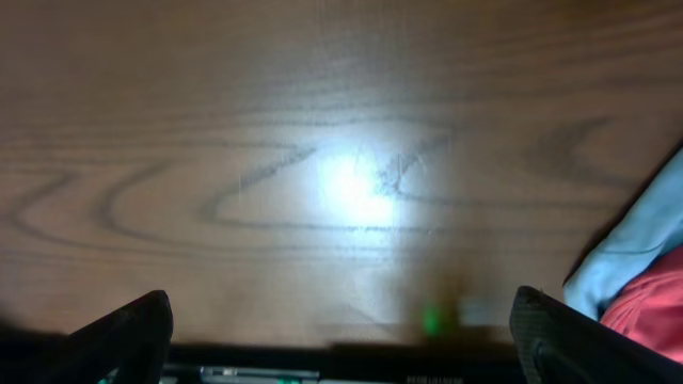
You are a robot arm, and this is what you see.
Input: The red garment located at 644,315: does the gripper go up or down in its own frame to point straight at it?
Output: Shift down.
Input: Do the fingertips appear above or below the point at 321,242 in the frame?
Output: In the frame, the fingertips are below the point at 321,242.
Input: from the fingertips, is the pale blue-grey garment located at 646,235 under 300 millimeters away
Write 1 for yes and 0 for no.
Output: 1
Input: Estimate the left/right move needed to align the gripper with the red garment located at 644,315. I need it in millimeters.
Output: Something like 199 millimeters right.
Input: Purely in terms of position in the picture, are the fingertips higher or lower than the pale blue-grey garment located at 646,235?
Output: The fingertips are lower in the picture.
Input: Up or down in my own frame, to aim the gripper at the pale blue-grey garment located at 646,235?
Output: It's down in the gripper's frame.
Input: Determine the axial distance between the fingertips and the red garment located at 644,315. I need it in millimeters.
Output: The red garment located at 644,315 is 100 millimeters ahead.
